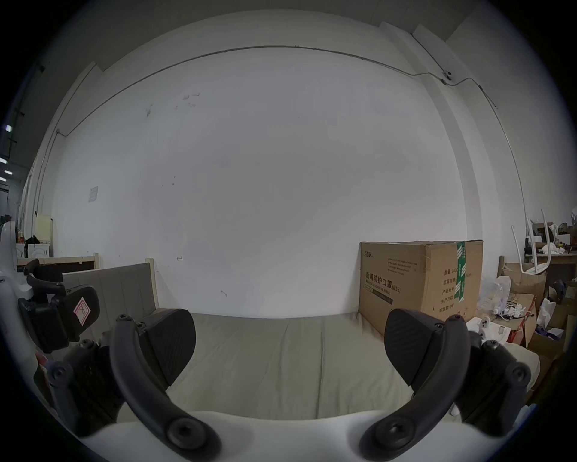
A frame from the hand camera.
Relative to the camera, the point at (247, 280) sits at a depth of 106 cm.
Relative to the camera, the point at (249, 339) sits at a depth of 75 cm.
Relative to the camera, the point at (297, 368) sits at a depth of 54 cm.
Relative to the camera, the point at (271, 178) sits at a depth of 110 cm.
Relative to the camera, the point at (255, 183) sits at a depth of 109 cm.
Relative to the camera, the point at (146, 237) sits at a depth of 103 cm.
